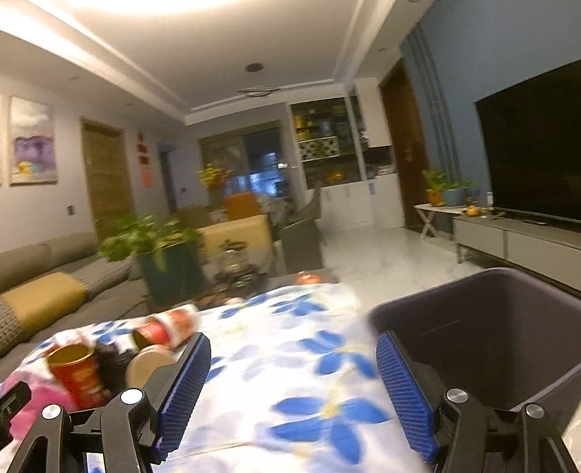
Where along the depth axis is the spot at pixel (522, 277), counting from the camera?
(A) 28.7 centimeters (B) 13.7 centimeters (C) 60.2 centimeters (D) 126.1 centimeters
(A) 28.7 centimeters
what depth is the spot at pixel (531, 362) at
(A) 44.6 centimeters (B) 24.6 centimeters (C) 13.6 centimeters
(B) 24.6 centimeters
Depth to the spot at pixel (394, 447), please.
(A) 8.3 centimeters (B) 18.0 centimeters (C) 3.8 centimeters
(B) 18.0 centimeters
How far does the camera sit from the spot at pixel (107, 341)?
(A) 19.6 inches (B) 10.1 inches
(A) 19.6 inches
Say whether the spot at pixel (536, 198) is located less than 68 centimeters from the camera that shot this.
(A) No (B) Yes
(A) No
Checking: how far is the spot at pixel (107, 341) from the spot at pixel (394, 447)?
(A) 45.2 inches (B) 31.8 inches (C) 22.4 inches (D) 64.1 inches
(C) 22.4 inches
